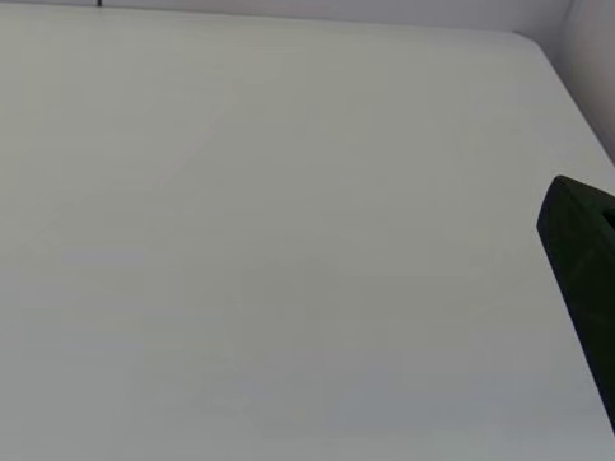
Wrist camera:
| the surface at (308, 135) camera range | 0.58 metres |
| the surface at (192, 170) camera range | 0.52 metres |
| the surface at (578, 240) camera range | 0.12 metres |
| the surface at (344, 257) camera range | 0.48 metres |
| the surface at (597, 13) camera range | 0.69 metres |
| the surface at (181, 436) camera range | 0.36 metres |
